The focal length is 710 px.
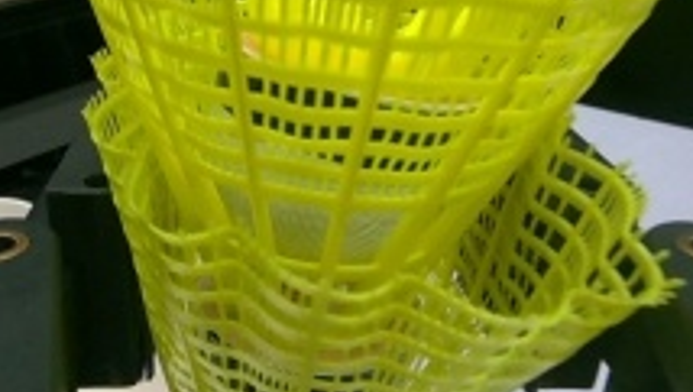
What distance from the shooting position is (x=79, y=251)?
8.0cm

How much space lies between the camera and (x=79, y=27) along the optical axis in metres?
1.890

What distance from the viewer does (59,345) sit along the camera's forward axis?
6.3 centimetres

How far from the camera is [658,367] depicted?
0.261 ft

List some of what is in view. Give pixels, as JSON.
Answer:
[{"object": "shuttlecocks", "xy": [354, 95]}]

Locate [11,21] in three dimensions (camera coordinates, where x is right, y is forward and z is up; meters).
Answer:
(-0.545, 1.074, 0.284)

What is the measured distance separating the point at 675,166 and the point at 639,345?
1.969 feet

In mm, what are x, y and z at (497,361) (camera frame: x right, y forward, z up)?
(15, 74, -17)

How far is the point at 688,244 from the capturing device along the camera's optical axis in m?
0.086

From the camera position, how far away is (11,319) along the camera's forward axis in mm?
64

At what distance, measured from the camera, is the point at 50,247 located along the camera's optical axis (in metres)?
0.075

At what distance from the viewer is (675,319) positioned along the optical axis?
76mm
